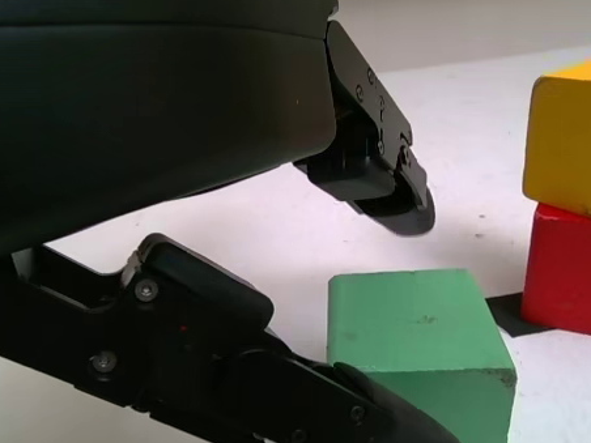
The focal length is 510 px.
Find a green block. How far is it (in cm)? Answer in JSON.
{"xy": [417, 331], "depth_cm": 13.6}
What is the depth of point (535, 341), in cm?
19.5
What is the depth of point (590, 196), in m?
0.17
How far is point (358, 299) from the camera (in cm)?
15.0
